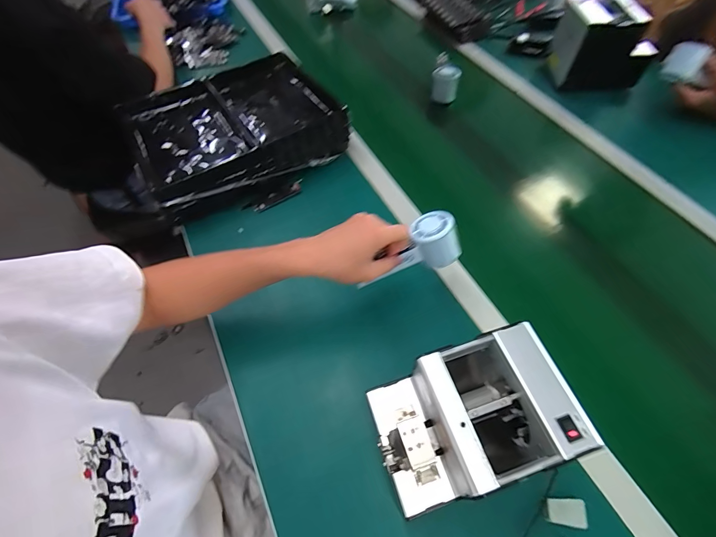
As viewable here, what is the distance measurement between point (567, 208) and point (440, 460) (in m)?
1.070

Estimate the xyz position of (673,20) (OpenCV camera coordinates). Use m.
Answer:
(0.751, -0.591, 0.819)

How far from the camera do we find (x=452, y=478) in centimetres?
34.9

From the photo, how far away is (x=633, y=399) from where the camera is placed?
0.790 m

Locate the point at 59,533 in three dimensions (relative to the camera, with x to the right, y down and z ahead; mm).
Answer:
(-170, 151, 208)

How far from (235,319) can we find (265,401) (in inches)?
5.39

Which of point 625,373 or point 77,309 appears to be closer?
point 77,309

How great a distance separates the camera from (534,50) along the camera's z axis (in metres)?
0.886

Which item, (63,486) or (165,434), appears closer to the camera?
(63,486)

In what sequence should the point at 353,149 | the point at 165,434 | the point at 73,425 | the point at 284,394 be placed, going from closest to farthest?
the point at 73,425
the point at 165,434
the point at 284,394
the point at 353,149

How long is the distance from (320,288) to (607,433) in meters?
0.756

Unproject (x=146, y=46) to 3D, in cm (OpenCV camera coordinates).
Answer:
(-58.5, -61.1, 98.1)

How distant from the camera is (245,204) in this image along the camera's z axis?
65.3cm

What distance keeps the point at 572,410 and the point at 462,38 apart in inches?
38.88

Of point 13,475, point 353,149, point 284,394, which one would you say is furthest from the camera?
point 353,149

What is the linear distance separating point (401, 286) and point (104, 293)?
1.238 ft

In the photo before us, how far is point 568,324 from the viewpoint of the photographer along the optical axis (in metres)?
0.891

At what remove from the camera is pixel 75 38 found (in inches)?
30.41

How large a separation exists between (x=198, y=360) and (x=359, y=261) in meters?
1.037

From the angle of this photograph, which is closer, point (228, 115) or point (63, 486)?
point (63, 486)

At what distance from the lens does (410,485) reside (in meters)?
0.352

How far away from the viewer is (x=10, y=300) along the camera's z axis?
264 millimetres

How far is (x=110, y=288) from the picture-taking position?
35.6 centimetres
